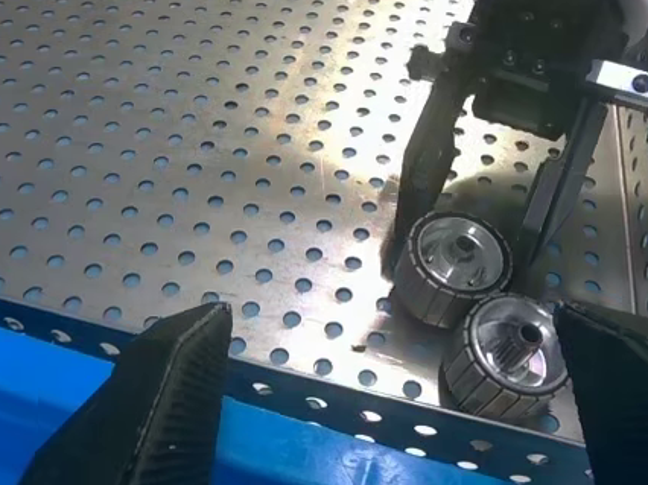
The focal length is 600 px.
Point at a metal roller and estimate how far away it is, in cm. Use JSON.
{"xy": [504, 368], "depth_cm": 17.1}
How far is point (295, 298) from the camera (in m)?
0.219
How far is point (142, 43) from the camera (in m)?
0.306
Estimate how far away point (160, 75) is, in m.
0.291
